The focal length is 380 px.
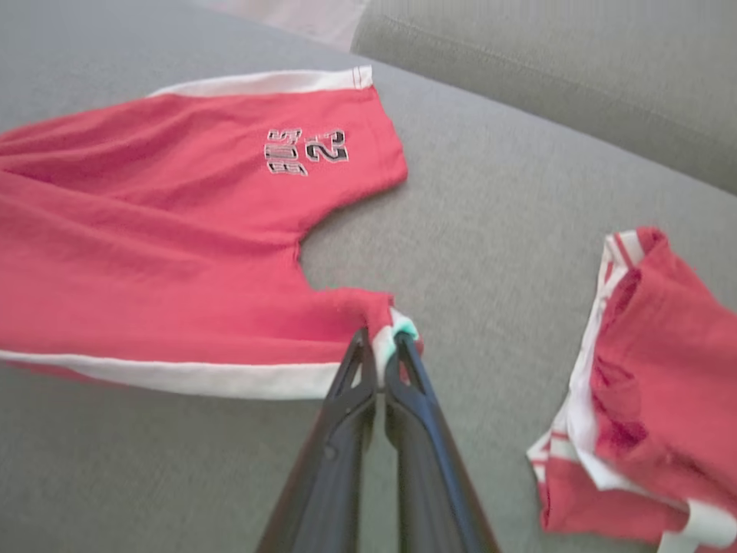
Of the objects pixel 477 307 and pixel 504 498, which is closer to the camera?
pixel 504 498

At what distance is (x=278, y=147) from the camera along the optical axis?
29.8 cm

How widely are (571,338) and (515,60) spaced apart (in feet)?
1.161

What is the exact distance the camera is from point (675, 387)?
0.198 meters

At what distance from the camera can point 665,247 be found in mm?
221

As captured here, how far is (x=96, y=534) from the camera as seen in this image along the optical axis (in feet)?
0.642

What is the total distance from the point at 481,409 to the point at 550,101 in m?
0.382

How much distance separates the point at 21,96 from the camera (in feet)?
1.129

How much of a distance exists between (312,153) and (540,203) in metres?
0.175

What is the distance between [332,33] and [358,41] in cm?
61.1

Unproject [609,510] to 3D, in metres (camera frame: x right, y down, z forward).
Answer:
(0.122, 0.118, 0.176)

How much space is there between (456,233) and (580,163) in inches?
5.45

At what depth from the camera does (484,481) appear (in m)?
0.195

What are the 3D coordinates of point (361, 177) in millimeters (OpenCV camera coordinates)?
(-5, -71, 282)

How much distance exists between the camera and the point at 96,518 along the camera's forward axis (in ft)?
0.650

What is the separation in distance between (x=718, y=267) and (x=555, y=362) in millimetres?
160

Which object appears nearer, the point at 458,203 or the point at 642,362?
the point at 642,362

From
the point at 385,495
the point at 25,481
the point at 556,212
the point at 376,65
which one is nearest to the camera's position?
the point at 385,495

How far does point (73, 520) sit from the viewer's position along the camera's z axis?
0.199 meters

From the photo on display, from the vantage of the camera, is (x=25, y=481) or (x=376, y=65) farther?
(x=376, y=65)

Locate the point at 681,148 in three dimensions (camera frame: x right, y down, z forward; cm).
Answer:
(33.6, -13.8, 40.1)

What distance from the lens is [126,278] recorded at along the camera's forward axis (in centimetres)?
22.4

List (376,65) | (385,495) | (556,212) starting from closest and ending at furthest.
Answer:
(385,495), (556,212), (376,65)
